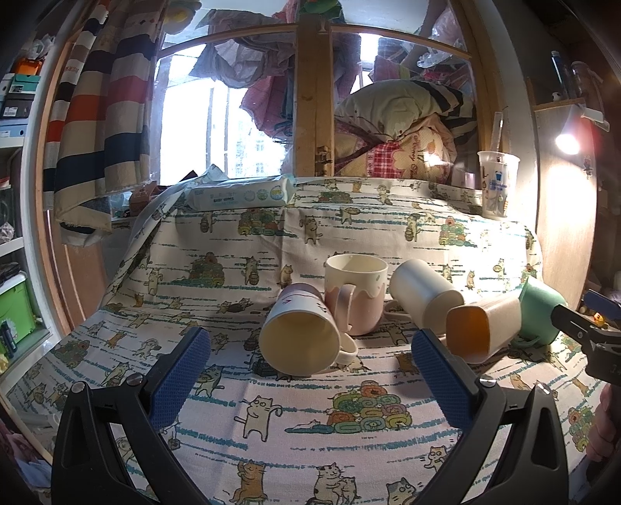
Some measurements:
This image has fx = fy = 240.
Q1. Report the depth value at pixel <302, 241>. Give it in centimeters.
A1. ~43.0 cm

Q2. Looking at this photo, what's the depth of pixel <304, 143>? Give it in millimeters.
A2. ~534 mm

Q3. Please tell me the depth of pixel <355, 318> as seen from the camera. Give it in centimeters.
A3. ~28.5 cm

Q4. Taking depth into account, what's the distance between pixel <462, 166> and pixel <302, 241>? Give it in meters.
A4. ~0.653 m

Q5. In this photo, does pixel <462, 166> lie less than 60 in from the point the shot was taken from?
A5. yes

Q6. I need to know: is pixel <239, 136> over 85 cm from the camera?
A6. yes

